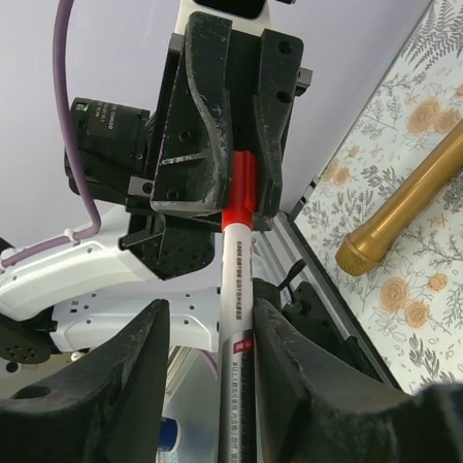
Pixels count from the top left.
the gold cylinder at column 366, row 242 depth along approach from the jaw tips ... 9.8 inches
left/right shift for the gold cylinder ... Right: 6.9 inches
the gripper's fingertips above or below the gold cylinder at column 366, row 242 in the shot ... Below
